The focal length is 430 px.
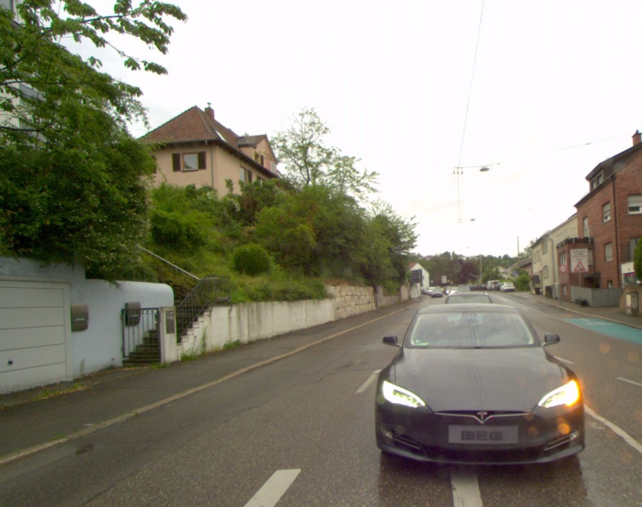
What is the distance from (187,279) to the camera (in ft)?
50.3

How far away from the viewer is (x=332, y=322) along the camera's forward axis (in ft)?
79.1

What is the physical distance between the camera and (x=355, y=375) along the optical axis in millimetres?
9179

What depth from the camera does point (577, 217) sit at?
129 ft

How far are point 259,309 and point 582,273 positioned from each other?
26.3 m

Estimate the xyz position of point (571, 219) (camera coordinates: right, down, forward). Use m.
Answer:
(25.40, -3.69, 39.22)

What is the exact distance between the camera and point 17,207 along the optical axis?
29.3 feet

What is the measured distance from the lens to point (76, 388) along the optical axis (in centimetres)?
1022

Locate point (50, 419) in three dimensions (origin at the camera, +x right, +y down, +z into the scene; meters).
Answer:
(-4.05, 2.64, 7.55)

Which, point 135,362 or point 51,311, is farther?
point 135,362

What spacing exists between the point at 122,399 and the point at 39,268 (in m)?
3.44

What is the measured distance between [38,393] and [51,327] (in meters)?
1.34

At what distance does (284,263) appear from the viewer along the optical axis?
2172cm

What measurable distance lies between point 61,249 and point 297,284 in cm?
1100

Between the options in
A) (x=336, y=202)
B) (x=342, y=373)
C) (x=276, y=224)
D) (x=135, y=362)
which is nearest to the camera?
(x=342, y=373)

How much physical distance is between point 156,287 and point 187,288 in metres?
1.29

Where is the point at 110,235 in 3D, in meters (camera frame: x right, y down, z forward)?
(-4.40, -0.30, 10.81)

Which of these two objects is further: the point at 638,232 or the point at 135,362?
the point at 638,232

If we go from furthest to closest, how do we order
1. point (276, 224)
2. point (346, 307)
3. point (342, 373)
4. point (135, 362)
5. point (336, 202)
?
point (336, 202)
point (346, 307)
point (276, 224)
point (135, 362)
point (342, 373)

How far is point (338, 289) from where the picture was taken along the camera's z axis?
26542 millimetres

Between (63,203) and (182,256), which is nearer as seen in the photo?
(63,203)

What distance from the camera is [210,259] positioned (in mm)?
19634

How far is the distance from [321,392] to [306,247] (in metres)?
14.2
